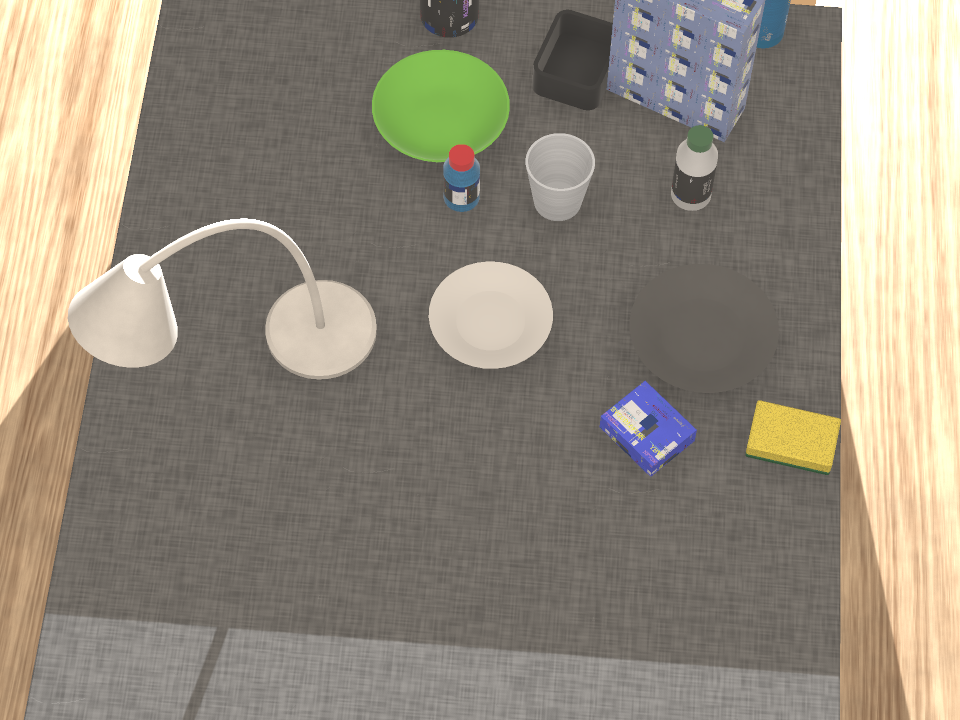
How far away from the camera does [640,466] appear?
249.1 cm

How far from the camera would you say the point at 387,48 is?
277.8 centimetres

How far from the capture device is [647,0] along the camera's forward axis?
8.409 ft

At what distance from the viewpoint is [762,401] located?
8.224 feet

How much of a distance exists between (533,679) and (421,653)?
124 millimetres

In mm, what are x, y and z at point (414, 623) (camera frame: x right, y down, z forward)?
(-71, 286, 2399)

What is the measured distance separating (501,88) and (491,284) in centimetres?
26.9

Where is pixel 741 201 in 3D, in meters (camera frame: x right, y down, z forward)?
(0.316, -0.191, 2.669)

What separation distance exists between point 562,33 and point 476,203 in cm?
27.8

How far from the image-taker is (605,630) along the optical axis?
2.396 m

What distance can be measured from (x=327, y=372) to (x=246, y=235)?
222 mm

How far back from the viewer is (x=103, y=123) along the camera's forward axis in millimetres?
3499

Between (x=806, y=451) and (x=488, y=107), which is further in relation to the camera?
(x=488, y=107)

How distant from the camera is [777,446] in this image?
247.8 cm

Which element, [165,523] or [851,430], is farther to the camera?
[851,430]

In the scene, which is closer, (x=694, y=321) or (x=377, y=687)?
(x=377, y=687)

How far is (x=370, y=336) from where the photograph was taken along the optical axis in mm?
2554
